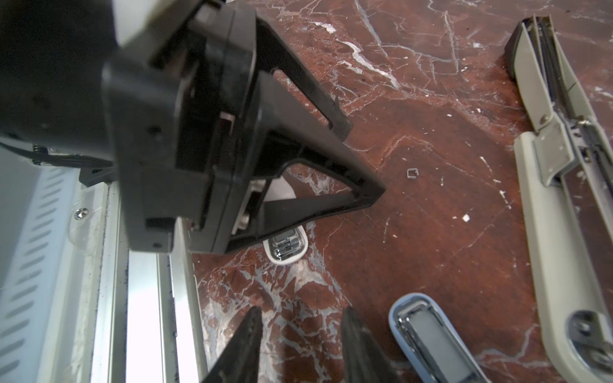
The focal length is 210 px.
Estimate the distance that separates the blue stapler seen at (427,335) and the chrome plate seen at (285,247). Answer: 3.5 inches
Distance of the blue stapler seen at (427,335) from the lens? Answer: 4.1 inches
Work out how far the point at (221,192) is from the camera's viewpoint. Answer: 2.6 inches
